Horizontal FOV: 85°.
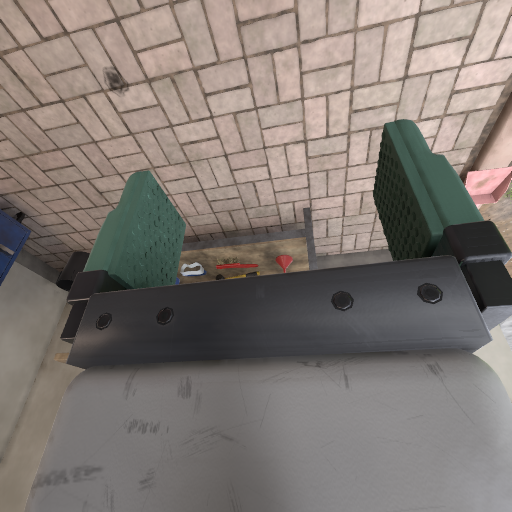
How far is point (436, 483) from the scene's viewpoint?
1.68 inches

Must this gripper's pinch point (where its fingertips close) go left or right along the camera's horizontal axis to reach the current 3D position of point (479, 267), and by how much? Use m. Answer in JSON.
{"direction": "right", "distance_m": 0.048}

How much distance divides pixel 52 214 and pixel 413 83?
7.172 ft

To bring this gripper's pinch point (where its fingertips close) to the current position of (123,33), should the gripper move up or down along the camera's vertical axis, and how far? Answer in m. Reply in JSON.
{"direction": "up", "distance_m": 0.789}

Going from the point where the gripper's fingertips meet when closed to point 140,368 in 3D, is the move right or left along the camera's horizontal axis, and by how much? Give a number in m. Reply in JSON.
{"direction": "left", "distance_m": 0.032}

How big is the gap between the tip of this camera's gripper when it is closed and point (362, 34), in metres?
1.251

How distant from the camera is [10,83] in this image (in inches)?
46.55

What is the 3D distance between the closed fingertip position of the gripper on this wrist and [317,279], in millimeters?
73

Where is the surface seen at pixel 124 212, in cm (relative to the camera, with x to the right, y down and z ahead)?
(-5.0, -1.7, 10.8)

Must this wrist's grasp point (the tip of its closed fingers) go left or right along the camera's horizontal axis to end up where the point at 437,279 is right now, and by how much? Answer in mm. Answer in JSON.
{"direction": "right", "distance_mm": 34}

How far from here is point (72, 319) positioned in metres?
0.086

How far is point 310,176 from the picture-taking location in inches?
62.34

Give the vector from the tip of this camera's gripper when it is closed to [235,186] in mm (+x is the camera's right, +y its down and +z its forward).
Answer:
(-126, -377, 1525)

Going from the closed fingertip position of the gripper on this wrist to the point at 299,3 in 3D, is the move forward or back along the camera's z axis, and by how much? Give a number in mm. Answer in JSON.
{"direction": "forward", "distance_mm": 829}

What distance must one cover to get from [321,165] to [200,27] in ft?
2.699

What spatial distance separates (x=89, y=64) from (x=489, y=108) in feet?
5.636

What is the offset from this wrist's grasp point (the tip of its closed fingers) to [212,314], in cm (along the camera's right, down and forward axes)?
(-1.5, 4.7, -5.9)

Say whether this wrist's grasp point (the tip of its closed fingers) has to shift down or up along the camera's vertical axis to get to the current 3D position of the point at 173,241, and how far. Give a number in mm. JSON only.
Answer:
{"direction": "down", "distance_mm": 26}

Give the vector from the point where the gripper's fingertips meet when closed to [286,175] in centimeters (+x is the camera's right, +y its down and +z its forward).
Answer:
(16.7, -42.1, 145.2)

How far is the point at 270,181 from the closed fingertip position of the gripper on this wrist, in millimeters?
1546
